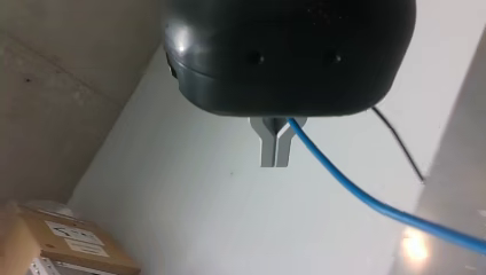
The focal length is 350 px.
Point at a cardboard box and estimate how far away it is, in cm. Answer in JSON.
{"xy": [60, 237], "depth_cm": 129.7}
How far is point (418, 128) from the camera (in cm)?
99.6
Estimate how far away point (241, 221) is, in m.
1.261
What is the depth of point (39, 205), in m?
1.614
